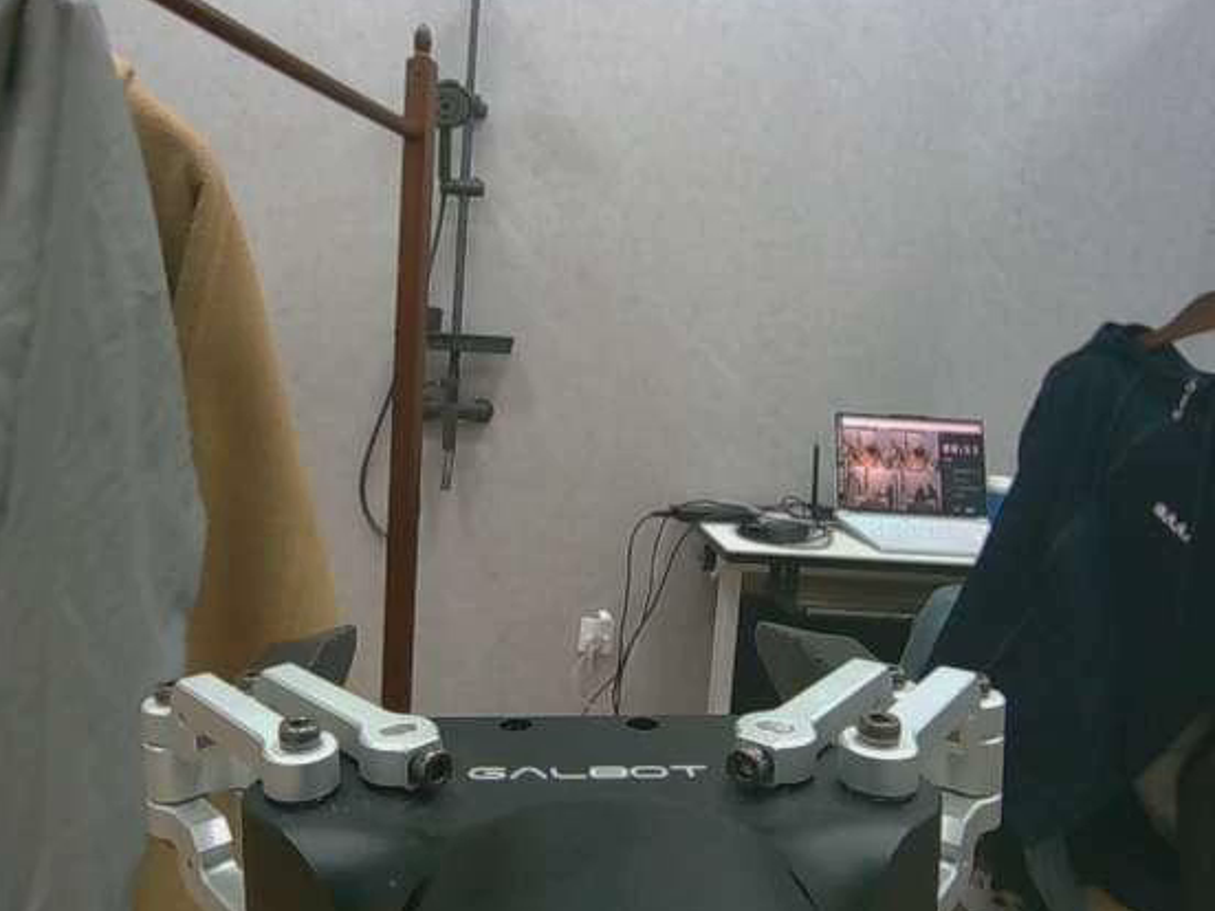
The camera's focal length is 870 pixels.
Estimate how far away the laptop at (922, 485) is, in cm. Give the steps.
Real size ≈ 34.4 cm
Endpoints: (837, 485), (984, 485)
Size in pixels = 984 - 837 = 147 px
Distance from the camera = focal length × real size / size in pixels = 870 × 34.4 / 147 = 203.6 cm
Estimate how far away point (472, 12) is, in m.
2.028
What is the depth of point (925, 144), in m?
2.114
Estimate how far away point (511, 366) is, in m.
2.163
